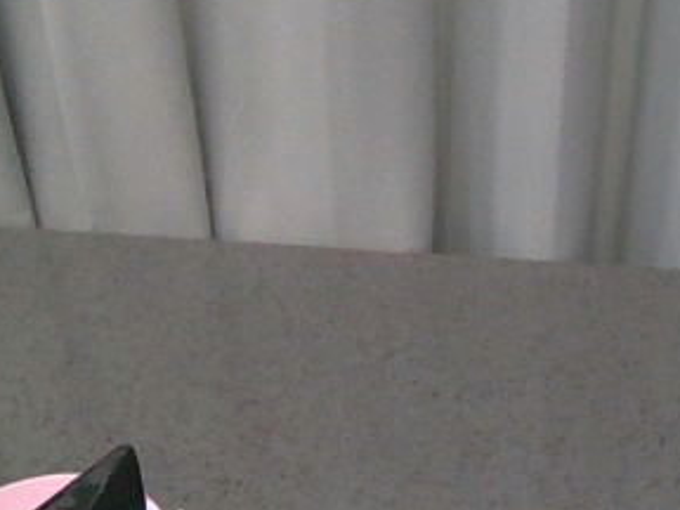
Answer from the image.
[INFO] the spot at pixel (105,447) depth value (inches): 21.8
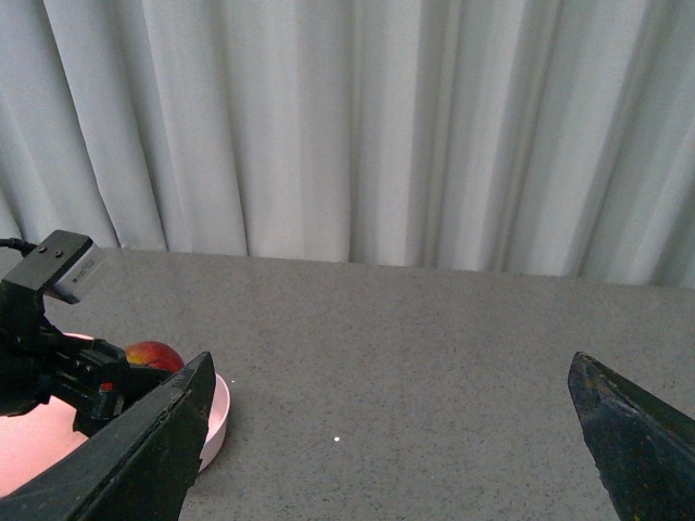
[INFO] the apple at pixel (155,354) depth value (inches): 15.2
